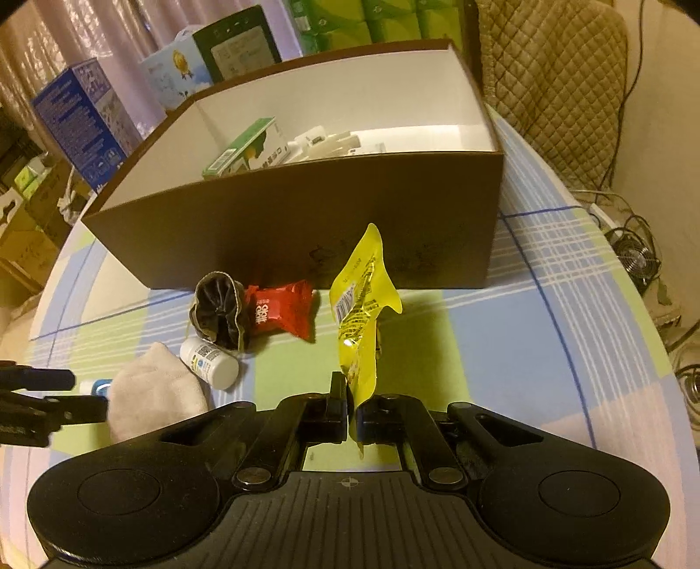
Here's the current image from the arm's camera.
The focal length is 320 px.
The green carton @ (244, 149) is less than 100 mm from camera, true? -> No
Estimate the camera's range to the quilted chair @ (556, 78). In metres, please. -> It's about 0.444 m away.
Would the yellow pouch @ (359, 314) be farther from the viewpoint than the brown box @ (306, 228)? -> No
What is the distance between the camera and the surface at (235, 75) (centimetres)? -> I'd say 36.3 cm.
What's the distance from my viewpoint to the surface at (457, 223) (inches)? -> Roughly 6.9 in.
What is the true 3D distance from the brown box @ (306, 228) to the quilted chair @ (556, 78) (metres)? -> Looks like 0.647 m.
